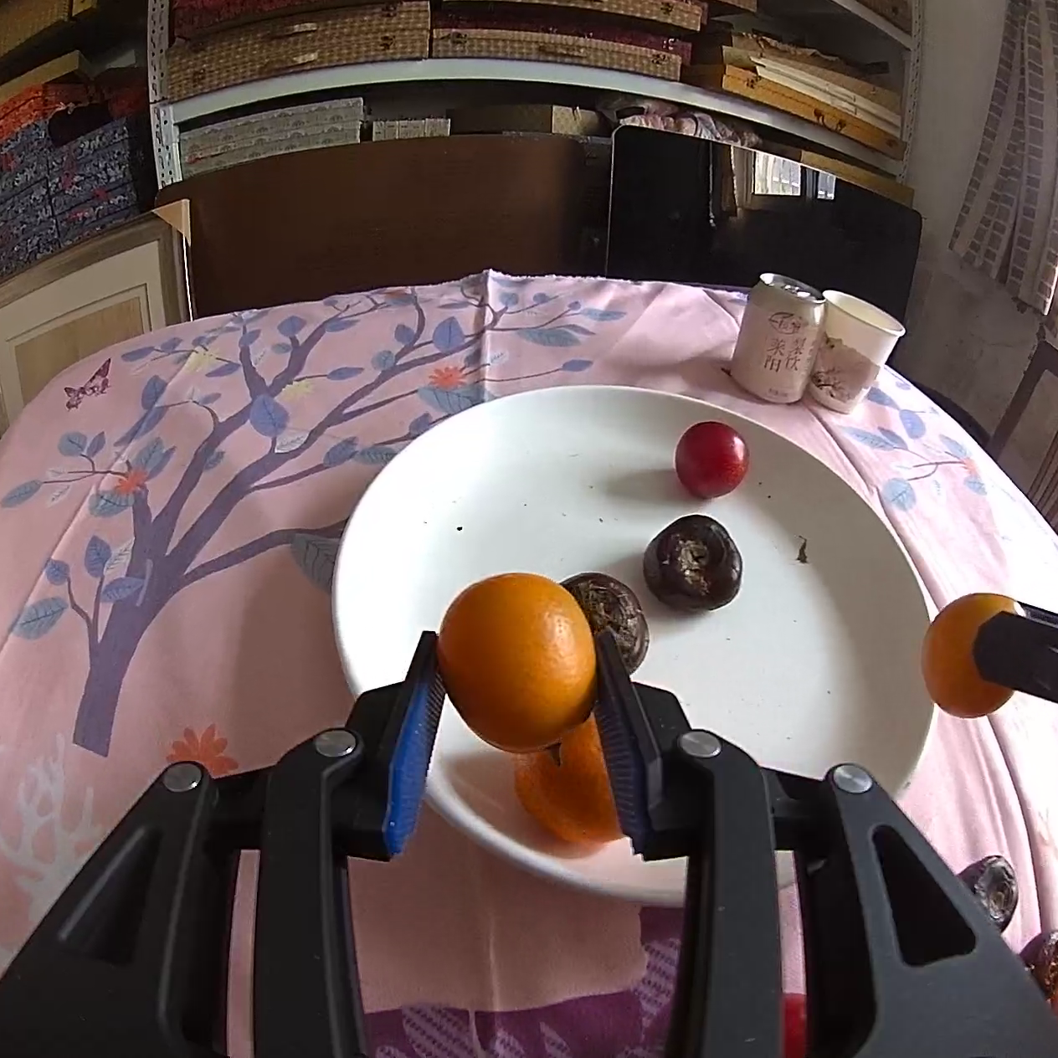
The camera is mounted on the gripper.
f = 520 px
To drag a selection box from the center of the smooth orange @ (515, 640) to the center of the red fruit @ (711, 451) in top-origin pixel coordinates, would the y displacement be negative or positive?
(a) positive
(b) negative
b

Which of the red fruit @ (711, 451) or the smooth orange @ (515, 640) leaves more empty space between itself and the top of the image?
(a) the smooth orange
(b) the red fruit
a

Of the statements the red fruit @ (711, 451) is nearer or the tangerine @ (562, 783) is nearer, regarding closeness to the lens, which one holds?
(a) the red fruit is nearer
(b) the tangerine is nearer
b

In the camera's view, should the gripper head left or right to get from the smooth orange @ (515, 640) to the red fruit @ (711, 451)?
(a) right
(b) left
a

